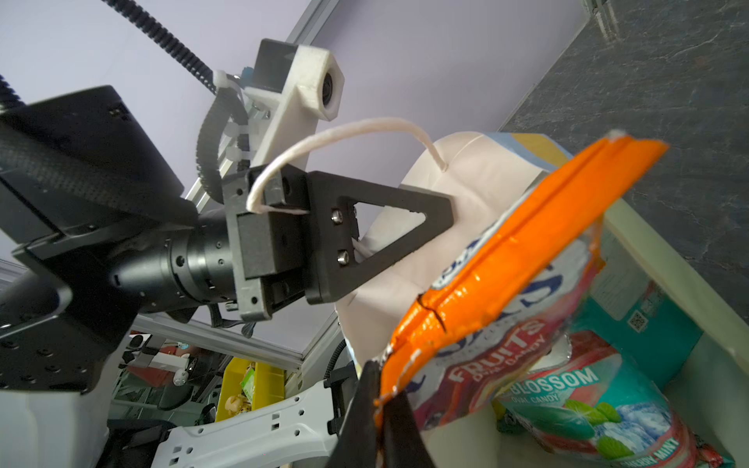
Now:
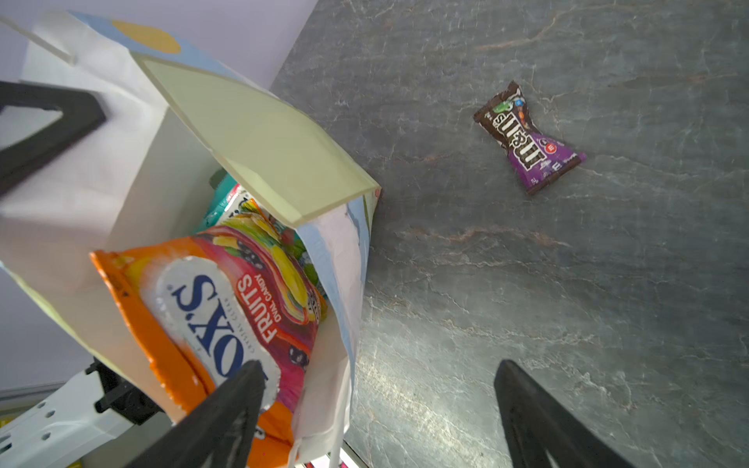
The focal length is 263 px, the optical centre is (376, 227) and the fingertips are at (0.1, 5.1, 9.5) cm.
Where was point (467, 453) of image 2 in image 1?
out of view
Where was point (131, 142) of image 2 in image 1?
[461, 245]
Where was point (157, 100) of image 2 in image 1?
[500, 206]
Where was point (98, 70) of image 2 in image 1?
[460, 176]
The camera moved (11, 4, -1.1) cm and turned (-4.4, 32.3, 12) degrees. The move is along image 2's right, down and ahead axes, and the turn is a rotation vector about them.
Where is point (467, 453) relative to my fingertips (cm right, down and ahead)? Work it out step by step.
Match in image 1: out of view, so can't triangulate
Depth by eye ~ 25.7 cm
Right of the camera ~ 8.9 cm
Down from the camera ~ 20.6 cm
Offset = (right, down, depth) - fingertips = (8.9, 20.6, 25.7) - (0.1, 5.1, 9.5) = (8.8, 15.5, 16.2) cm
Between the fingers? no
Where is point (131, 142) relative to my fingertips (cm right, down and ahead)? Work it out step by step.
Match in image 1: (461, 245)
Lens distortion: small
Corrected for the turn = (461, 245) rotated by (4.4, -32.3, -12) degrees = (309, 222)
Shift in x = 309 - 131 = 178 px
Pixels from centre = 309 - 376 = -67 px
Depth = (focal length * move right - pixels from centre * move ahead) / shift = (263 * 11 - (-67) * (-1.1)) / 178 = (2893 - 73.7) / 178 = 2819.3 / 178 = 15.8 cm
Right of the camera ~ -14.8 cm
Down from the camera ~ -4.8 cm
Offset = (right, down, depth) - fingertips = (-14.8, -4.8, 15.8) - (0.1, 5.1, 9.5) = (-14.9, -9.9, 6.3) cm
Between the fingers? no
